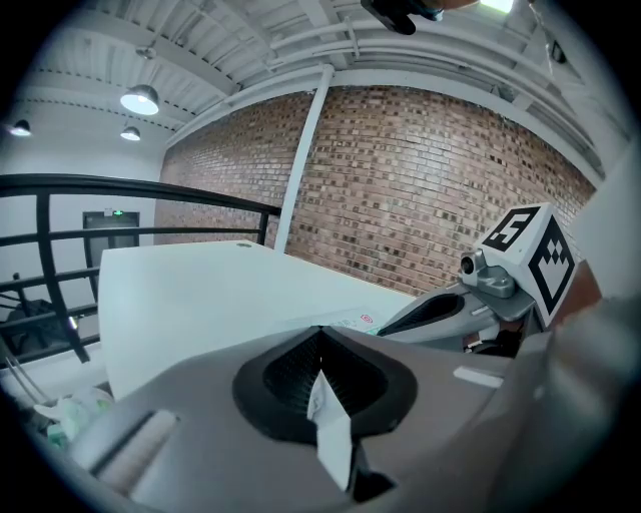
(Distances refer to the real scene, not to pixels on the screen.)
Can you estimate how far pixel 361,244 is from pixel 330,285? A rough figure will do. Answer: roughly 0.8 m
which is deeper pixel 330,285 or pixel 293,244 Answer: The more distant is pixel 293,244.
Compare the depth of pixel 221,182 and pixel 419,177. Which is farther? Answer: My answer is pixel 221,182.
